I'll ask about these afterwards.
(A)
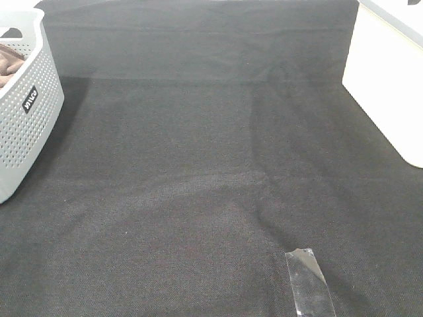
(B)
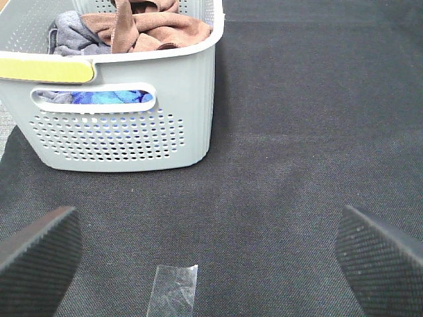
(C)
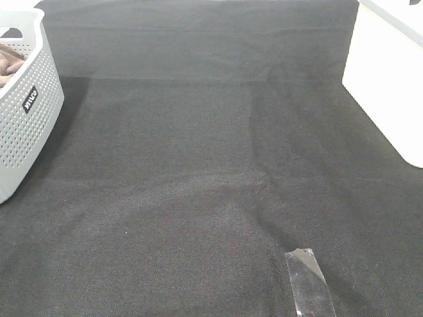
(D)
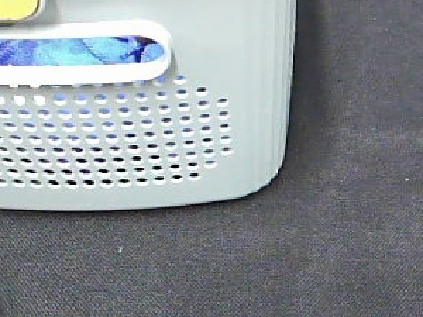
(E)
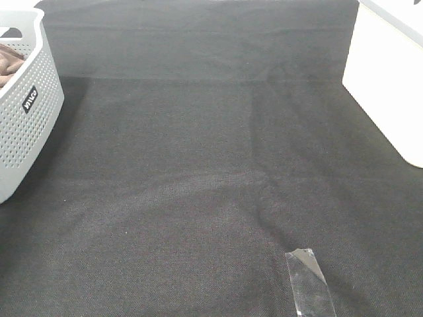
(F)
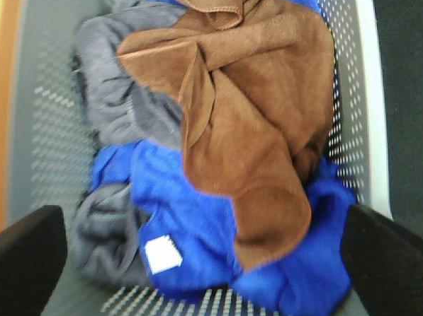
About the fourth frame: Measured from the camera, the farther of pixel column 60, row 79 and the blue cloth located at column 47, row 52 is the blue cloth located at column 47, row 52.
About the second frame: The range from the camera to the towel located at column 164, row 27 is 51.2 cm.
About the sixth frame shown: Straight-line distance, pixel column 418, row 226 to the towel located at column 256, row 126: 21.3 cm.
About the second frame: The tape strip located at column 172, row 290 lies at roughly 34.0 cm from the camera.
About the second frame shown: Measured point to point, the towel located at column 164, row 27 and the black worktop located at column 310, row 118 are 26.8 cm apart.
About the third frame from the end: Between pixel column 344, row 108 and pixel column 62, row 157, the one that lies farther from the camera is pixel column 344, row 108.
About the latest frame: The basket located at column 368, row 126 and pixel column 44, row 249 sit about 20.4 cm from each other.
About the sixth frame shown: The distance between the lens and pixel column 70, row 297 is 29.9 cm.
